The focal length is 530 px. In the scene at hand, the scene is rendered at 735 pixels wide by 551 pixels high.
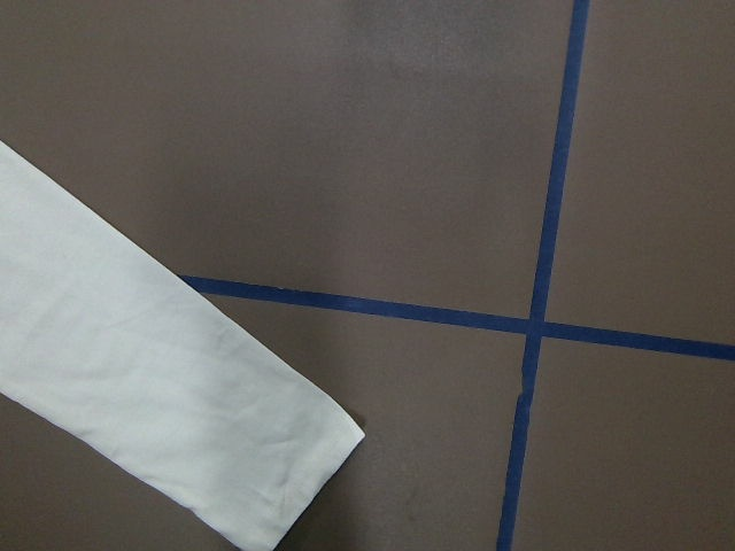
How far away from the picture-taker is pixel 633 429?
35.6 cm

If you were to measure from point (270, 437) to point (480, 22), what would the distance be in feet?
1.015

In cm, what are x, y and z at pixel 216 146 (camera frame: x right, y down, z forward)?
(-10.2, -8.5, 35.4)

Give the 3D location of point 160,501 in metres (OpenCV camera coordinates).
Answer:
(-0.146, 0.159, 0.370)

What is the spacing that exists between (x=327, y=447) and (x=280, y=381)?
0.178ft

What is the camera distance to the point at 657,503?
14.11 inches

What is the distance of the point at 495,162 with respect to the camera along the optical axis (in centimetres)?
35.1

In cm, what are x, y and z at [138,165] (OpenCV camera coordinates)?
(-15.4, -7.2, 35.5)

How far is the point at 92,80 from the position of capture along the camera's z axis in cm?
35.3

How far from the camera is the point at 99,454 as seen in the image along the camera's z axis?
1.196 feet

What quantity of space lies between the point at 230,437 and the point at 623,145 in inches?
12.84

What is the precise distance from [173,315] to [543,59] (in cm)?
29.8

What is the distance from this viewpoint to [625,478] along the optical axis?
0.358 meters

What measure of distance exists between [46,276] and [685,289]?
426 mm

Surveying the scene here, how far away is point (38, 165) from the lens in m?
0.356

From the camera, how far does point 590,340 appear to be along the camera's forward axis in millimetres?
354

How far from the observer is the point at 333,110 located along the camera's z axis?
0.352 m

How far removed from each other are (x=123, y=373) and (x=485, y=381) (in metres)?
0.245
